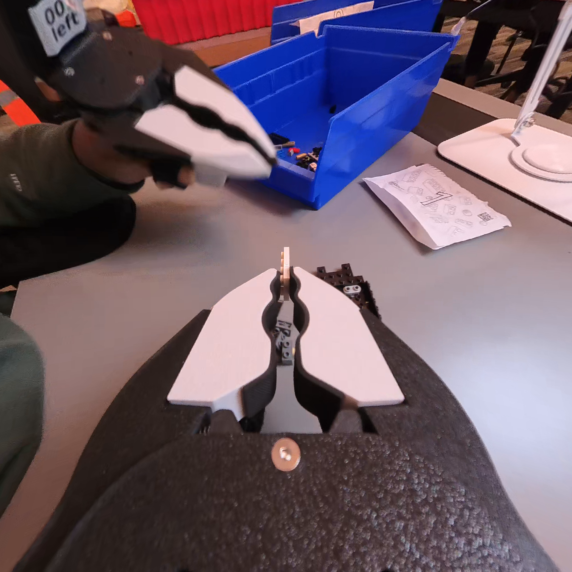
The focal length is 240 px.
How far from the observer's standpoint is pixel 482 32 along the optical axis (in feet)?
4.935

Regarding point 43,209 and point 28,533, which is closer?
point 28,533

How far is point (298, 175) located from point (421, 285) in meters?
0.163

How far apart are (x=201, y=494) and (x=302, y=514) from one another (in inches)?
0.73

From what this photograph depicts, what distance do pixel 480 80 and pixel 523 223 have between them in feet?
8.818

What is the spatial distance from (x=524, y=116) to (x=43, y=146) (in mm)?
576

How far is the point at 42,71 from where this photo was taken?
16.0 cm

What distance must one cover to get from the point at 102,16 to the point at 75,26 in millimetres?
779

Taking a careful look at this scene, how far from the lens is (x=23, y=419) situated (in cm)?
17.0

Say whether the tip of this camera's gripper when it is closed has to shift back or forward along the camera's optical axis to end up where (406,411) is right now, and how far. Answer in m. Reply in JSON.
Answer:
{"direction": "back", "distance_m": 0.083}

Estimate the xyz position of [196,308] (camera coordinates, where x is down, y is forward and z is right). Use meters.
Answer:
(0.021, 0.225, -0.084)

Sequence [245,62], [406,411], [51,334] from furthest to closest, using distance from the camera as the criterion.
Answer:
[245,62] > [51,334] > [406,411]

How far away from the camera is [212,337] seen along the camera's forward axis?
8.3cm

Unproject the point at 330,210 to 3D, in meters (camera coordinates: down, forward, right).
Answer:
(-0.091, 0.289, 0.054)

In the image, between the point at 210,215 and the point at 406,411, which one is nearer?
the point at 406,411

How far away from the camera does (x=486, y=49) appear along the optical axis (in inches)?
60.83

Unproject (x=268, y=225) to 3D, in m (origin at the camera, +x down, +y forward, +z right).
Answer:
(-0.072, 0.284, -0.021)

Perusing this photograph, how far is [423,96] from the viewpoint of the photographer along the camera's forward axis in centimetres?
33.0

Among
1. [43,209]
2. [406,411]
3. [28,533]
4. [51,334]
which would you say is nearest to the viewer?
[406,411]

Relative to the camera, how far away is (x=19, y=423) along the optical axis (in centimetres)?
16.7

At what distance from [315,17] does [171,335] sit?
27.00 inches

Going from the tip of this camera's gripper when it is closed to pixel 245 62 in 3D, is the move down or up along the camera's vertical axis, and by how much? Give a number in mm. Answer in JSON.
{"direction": "up", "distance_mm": 294}

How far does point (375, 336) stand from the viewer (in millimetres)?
83

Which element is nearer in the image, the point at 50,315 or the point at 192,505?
the point at 192,505

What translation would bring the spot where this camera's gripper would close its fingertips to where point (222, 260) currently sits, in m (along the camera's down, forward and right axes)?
(-0.019, 0.113, -0.067)

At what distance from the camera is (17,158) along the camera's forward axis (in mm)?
246

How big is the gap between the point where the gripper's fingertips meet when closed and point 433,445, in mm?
106
